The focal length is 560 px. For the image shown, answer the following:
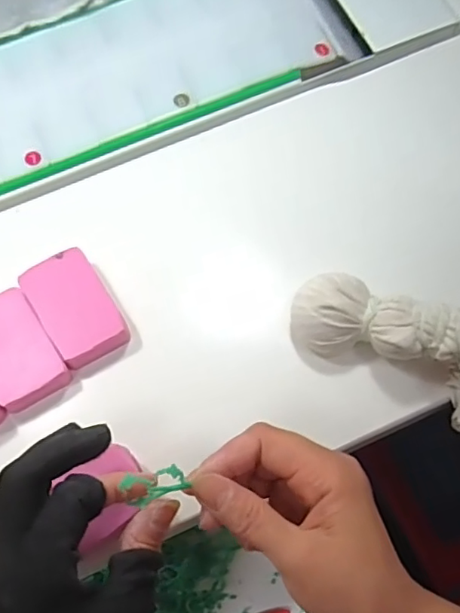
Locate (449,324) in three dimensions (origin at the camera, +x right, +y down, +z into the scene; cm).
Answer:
(12.7, 1.5, 33.3)

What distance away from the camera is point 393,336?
340mm

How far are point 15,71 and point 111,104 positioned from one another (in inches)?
3.12

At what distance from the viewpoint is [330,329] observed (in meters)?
0.351

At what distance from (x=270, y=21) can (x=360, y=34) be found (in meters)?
0.071

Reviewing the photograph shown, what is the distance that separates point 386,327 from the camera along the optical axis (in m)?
0.347

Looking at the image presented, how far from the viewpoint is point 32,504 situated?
0.771ft

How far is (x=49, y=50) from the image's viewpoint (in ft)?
1.536

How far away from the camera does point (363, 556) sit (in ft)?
0.719

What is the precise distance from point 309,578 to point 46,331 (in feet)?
0.740

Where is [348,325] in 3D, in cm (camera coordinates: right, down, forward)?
(7.3, 1.7, 35.1)

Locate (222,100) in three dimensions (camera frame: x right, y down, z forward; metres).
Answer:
(-0.006, -0.141, 0.455)

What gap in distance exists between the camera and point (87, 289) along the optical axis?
37.0cm

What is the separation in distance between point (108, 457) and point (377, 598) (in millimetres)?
163

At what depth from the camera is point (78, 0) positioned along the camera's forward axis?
48.9 cm

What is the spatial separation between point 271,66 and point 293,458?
327mm

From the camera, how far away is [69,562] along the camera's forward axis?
0.210m
